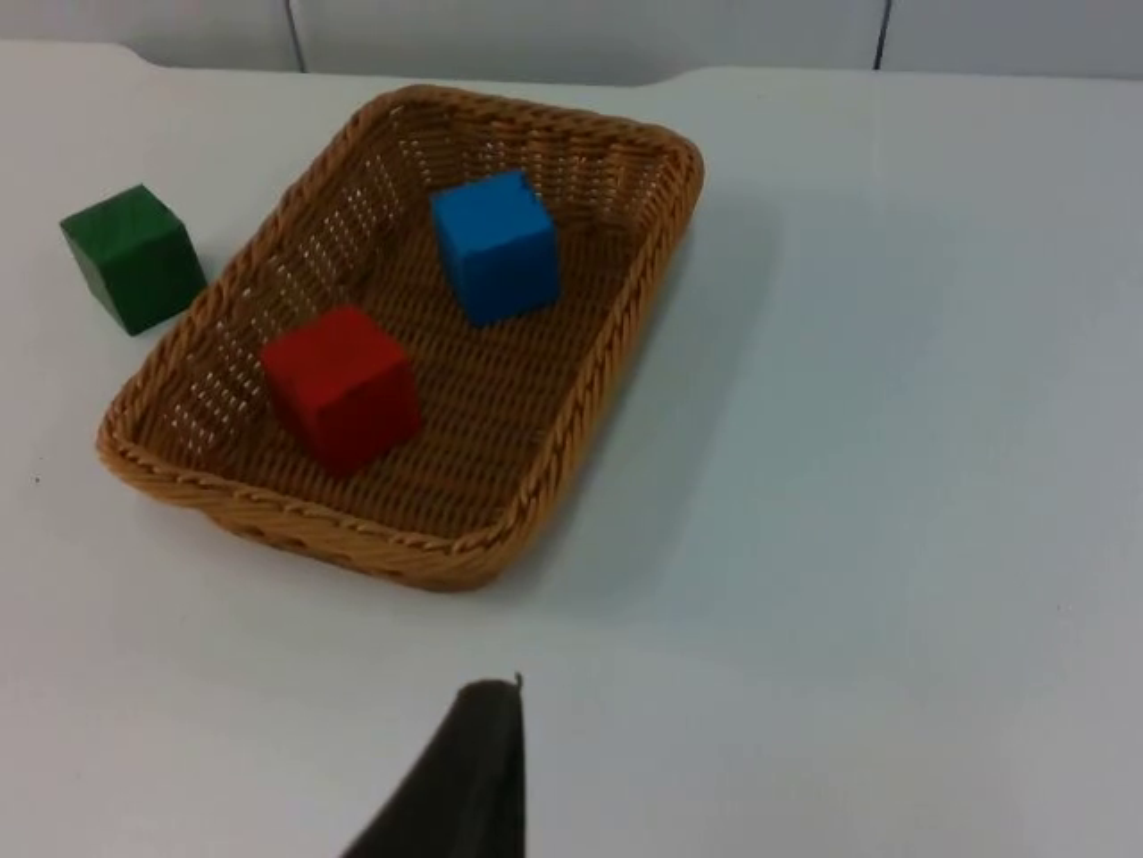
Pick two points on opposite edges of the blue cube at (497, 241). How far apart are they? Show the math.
Actual size ≈ 6.8 cm
Opposite edges: (479, 182), (519, 313)
Size in pixels = √((519 − 479)² + (313 − 182)²) = 137 px
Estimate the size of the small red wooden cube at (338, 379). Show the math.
Actual size ≈ 6.6 cm
Opposite edges: (306, 325), (382, 453)
Size in pixels = √((382 − 306)² + (453 − 325)²) = 149 px
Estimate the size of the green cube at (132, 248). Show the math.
Actual size ≈ 6.7 cm
Opposite edges: (110, 199), (165, 319)
Size in pixels = √((165 − 110)² + (319 − 199)²) = 132 px
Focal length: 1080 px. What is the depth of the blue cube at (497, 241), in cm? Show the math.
Depth = focal length × actual size / size in pixels = 1080 × 6.8 / 137 = 53.6 cm
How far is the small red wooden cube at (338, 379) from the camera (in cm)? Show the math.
Depth = focal length × actual size / size in pixels = 1080 × 6.6 / 149 = 47.8 cm
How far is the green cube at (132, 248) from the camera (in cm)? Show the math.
Depth = focal length × actual size / size in pixels = 1080 × 6.7 / 132 = 54.8 cm
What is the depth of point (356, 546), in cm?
41.5
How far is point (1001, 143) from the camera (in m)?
0.662
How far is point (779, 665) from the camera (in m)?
0.438
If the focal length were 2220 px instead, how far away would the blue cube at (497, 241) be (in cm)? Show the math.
Depth = focal length × actual size / size in pixels = 2220 × 6.8 / 137 = 110.2 cm
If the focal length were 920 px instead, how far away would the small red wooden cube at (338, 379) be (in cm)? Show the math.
Depth = focal length × actual size / size in pixels = 920 × 6.6 / 149 = 40.8 cm
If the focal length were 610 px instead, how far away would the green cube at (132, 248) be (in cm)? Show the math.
Depth = focal length × actual size / size in pixels = 610 × 6.7 / 132 = 31.0 cm
